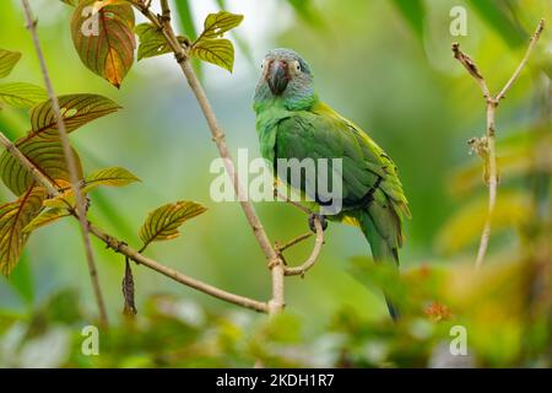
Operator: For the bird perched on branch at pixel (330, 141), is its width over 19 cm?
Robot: no
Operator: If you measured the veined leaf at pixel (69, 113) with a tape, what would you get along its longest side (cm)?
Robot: I make the veined leaf at pixel (69, 113) about 8.5 cm.
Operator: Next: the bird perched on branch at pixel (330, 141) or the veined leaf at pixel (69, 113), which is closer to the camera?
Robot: Going with the veined leaf.
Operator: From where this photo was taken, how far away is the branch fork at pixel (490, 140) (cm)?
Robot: Maybe 95.0 cm.
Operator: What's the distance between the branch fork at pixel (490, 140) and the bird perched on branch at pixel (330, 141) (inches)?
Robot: Roughly 10.6 in in a straight line.
